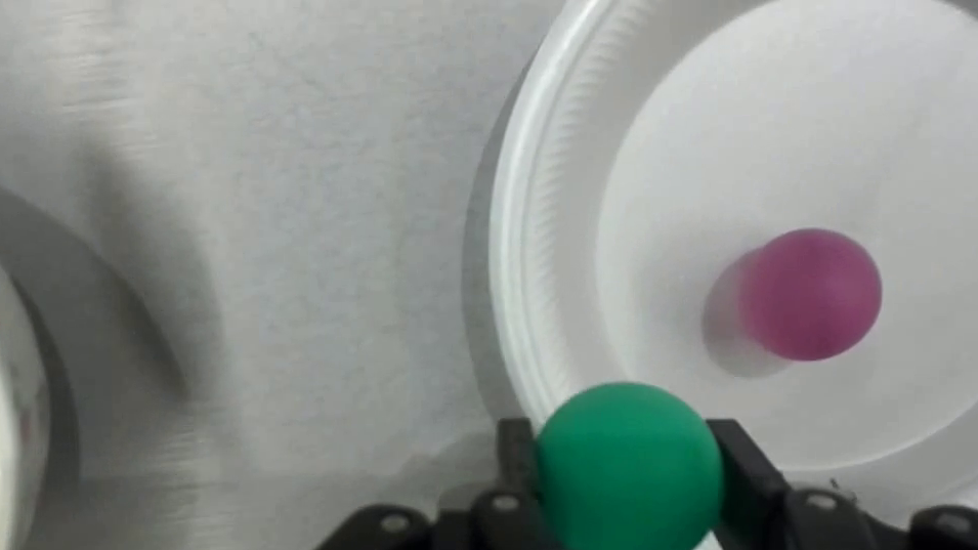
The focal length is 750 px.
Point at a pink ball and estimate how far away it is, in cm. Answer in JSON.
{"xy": [811, 294], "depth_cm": 21.0}
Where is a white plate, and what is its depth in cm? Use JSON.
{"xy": [524, 276], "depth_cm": 21.8}
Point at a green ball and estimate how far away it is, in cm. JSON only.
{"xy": [628, 492], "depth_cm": 14.3}
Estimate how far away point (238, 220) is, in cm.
23.3
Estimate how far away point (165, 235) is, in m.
0.233
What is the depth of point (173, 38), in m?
0.220
